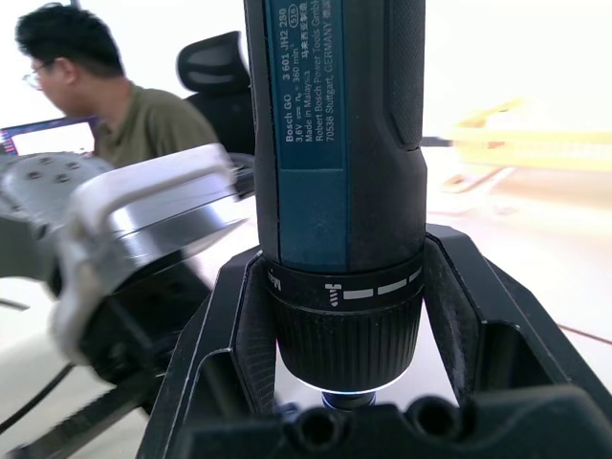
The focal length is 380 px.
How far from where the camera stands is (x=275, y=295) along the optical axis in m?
0.084

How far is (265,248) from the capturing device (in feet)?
0.270

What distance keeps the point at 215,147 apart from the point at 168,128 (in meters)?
0.941

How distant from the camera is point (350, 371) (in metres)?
0.086

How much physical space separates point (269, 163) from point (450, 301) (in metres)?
0.045

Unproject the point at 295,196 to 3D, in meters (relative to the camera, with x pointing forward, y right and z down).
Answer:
(0.073, -0.002, -0.006)

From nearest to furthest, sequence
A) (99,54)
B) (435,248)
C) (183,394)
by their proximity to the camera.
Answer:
(183,394) < (435,248) < (99,54)

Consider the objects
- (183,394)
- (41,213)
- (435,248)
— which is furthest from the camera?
(41,213)

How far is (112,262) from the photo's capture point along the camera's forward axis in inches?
3.73

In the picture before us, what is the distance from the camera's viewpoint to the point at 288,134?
69 mm

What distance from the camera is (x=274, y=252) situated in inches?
3.12

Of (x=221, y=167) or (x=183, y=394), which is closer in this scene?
(x=183, y=394)

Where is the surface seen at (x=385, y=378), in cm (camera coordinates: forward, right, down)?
(9.0, 1.9, 3.7)

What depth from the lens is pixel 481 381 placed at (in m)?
0.064

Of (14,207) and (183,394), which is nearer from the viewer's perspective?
(183,394)

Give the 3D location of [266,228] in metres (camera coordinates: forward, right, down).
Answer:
(0.079, -0.009, 0.000)

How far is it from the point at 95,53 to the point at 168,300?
0.983 meters

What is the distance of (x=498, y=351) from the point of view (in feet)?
0.203

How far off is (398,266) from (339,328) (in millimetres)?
18

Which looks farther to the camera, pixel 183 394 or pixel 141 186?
pixel 141 186

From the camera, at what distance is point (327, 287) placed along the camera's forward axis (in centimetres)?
7.5

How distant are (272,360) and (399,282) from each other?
34 millimetres
